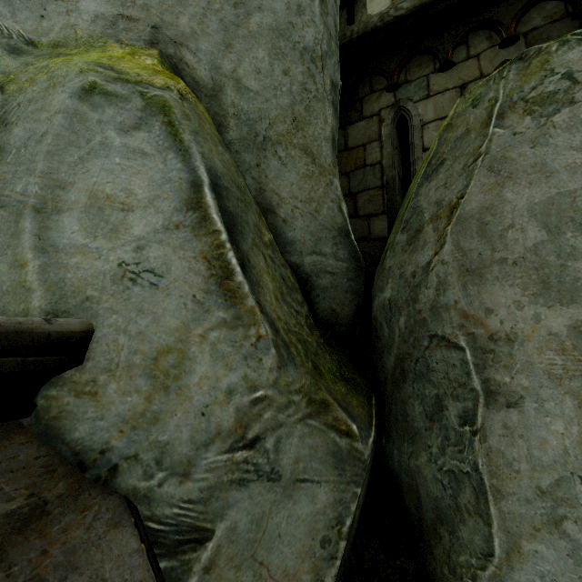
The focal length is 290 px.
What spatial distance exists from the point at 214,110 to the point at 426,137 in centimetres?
228

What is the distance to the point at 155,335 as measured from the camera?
115 cm

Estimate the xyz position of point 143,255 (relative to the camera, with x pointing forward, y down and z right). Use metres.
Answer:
(1.24, -0.15, -0.63)

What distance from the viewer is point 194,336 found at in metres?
1.19

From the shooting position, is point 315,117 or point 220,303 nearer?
point 220,303

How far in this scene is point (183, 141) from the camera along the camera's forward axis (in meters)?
1.38

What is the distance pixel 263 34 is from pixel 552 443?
289 cm

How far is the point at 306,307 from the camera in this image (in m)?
2.02

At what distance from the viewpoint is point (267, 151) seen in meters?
2.17

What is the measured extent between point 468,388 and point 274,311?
0.94 metres

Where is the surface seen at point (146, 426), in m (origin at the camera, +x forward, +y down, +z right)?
(1.06, 0.49, -0.52)

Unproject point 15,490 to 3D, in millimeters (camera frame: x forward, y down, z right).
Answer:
(831, 570, -788)

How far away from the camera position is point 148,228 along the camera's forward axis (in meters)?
1.27

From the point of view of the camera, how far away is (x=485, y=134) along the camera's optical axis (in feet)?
4.48

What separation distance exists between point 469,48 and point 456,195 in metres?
2.77

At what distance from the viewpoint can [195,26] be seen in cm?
201

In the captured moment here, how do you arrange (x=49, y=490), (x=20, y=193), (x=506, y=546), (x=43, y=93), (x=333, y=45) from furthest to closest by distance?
(x=333, y=45), (x=43, y=93), (x=20, y=193), (x=506, y=546), (x=49, y=490)

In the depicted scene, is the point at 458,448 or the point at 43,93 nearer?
the point at 458,448

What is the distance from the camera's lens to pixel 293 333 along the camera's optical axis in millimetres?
1603

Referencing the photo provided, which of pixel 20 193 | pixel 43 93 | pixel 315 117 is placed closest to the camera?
pixel 20 193

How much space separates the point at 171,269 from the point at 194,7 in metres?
2.03

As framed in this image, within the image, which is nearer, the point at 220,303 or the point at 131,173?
the point at 220,303

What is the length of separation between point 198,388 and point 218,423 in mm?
153
